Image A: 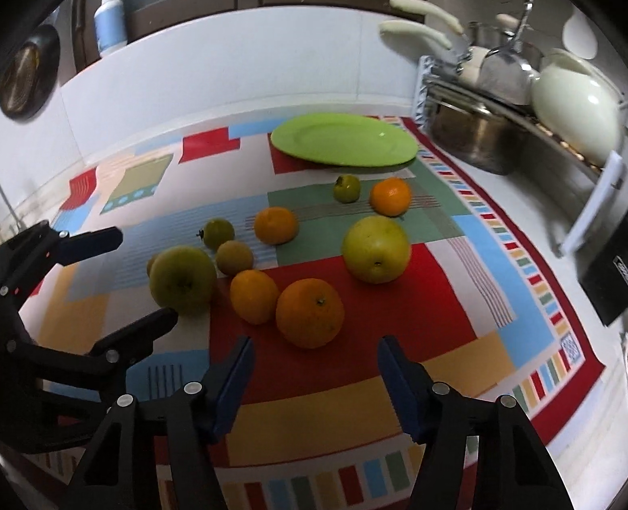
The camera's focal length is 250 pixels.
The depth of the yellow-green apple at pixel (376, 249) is 16 cm.
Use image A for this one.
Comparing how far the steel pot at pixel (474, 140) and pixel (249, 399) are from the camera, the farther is the steel pot at pixel (474, 140).
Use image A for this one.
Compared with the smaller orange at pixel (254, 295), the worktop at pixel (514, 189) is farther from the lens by 16 cm.
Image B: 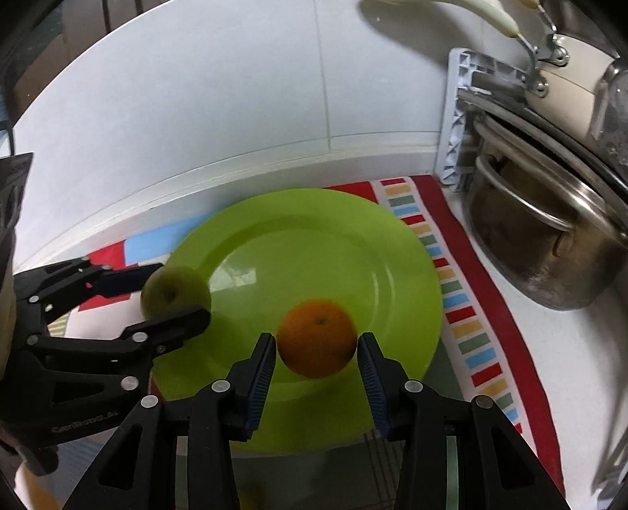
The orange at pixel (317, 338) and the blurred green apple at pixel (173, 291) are 9 cm apart.
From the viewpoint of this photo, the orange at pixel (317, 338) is 10 cm away.
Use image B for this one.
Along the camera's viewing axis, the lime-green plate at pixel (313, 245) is 21 cm out.
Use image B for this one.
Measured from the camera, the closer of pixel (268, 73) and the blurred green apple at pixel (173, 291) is the blurred green apple at pixel (173, 291).
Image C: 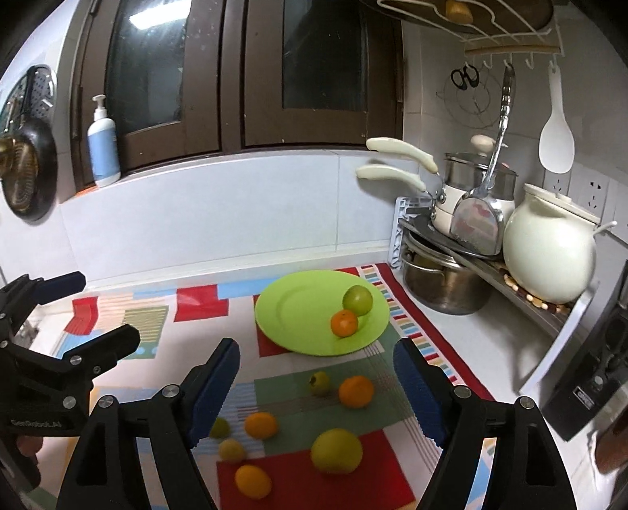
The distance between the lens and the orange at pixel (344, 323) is 35 cm.
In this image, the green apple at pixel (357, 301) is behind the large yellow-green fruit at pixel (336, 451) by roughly 21 cm.
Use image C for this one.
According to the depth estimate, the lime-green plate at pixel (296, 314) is 41 cm from the camera.
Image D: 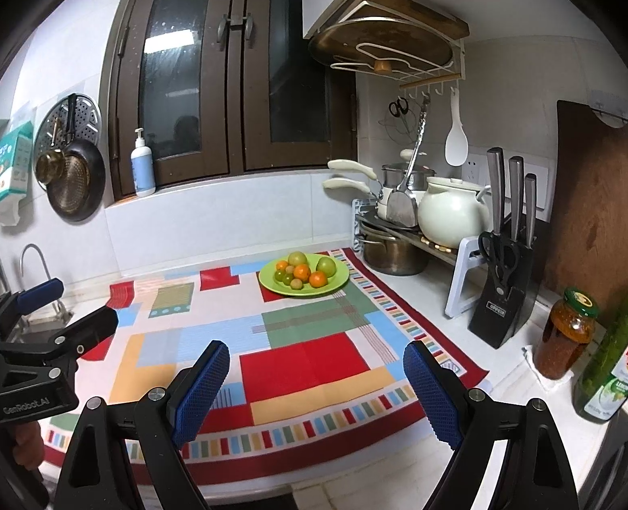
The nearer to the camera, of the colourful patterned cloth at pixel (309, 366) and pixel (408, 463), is pixel (408, 463).
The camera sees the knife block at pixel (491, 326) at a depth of 35 cm.
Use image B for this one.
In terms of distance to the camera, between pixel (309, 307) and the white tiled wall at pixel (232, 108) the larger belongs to the white tiled wall at pixel (232, 108).
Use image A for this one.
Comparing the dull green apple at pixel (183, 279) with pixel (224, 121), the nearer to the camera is the dull green apple at pixel (183, 279).
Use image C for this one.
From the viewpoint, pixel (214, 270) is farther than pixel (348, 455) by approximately 29 cm.
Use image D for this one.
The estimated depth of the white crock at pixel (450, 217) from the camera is 41 cm.
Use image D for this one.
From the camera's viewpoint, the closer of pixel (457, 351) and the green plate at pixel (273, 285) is pixel (457, 351).
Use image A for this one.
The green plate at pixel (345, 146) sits 34 cm from the camera.
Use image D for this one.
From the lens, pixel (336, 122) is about 70 cm away.
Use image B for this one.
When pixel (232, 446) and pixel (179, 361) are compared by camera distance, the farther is pixel (179, 361).
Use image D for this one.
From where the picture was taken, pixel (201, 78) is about 52 cm away.
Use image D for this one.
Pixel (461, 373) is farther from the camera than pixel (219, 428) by 7 cm.
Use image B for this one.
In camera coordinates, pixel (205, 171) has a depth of 23 cm.
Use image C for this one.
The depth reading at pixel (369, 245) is 54 cm.
